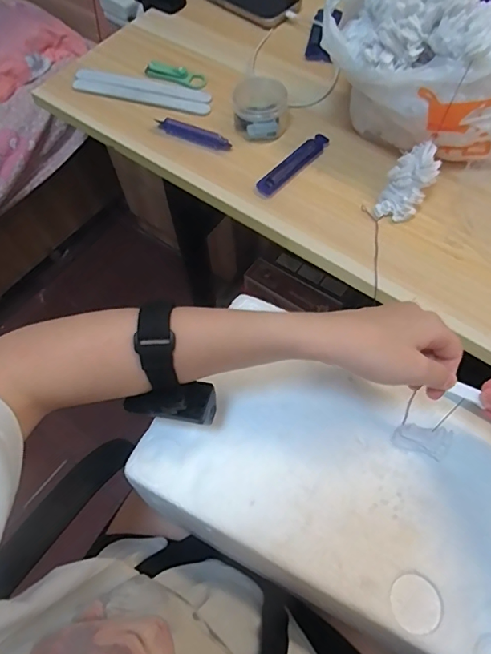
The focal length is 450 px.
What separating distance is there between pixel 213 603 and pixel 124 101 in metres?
0.543

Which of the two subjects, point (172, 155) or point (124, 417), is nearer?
point (172, 155)

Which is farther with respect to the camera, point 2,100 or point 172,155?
point 2,100

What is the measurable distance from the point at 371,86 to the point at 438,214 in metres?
0.136

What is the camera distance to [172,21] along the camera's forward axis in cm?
61.1

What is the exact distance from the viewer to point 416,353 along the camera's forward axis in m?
0.315

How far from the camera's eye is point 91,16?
104.4cm

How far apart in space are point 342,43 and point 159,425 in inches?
15.16

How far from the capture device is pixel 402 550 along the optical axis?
36.5 cm

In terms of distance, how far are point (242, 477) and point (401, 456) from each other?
0.142 m

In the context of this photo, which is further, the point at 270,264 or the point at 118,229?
the point at 118,229

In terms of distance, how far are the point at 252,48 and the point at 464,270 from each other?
0.392m

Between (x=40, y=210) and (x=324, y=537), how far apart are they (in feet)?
3.337

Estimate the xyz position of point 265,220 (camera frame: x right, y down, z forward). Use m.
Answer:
(0.020, -0.107, 0.453)

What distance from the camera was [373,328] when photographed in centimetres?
31.6

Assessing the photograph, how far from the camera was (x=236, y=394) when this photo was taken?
42.4cm

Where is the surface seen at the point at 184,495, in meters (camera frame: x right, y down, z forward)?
(-0.051, 0.143, 0.383)

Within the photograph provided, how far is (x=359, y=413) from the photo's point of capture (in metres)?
0.421

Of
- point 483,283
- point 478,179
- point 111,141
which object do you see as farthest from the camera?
point 111,141

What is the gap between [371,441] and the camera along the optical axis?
1.340 ft

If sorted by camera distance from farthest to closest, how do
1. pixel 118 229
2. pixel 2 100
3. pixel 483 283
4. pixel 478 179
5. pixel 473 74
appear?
pixel 118 229 > pixel 2 100 > pixel 478 179 > pixel 483 283 > pixel 473 74

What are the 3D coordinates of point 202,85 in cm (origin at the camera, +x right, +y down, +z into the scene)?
(-5.2, -29.5, 55.3)

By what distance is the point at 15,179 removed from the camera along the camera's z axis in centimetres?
100.0
